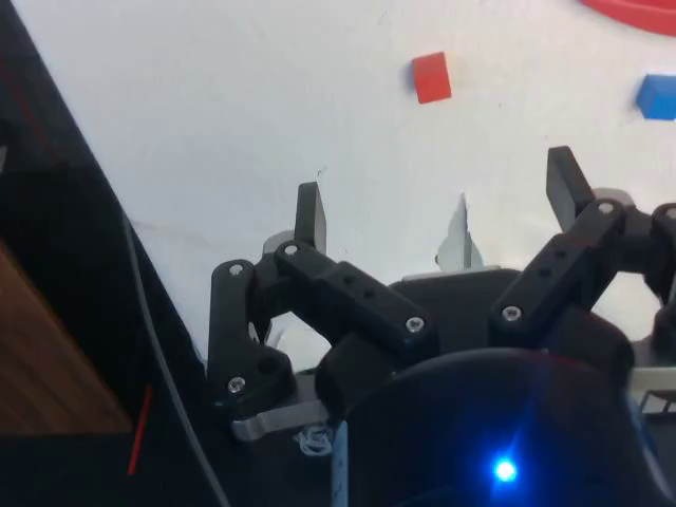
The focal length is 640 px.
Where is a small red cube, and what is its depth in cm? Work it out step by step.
Position in the image: (432, 77)
Edge pixels: (426, 55), (436, 101)
Size in pixels = √((436 - 426)² + (101 - 55)²) = 47 px
Real size ≈ 4.0 cm
Distance from the camera = focal length · real size / size in pixels = 640 · 4.0 / 47 = 54.5 cm
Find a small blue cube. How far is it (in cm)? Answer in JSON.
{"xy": [657, 97], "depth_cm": 57.1}
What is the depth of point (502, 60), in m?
0.572
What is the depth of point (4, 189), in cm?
153.2
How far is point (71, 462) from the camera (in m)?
1.127
